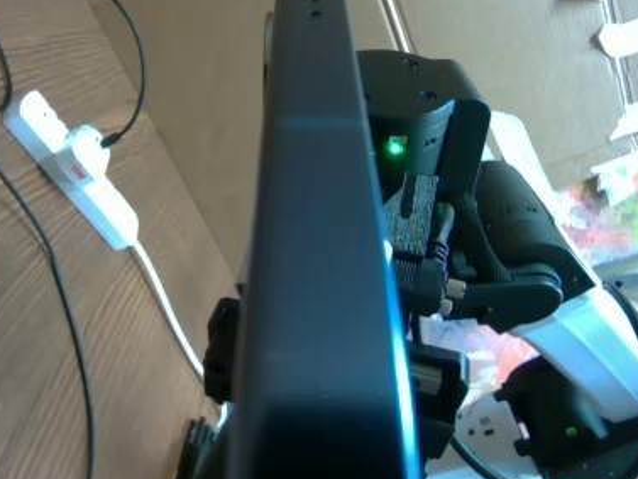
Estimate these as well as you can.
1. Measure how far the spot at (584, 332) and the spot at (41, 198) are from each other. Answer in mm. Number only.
501
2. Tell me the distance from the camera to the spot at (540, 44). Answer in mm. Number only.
889
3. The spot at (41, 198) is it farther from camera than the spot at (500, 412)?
Yes
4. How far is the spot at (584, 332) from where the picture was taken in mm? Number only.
341
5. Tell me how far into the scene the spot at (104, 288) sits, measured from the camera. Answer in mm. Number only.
602
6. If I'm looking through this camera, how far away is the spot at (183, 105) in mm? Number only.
911
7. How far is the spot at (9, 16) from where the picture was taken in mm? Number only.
612
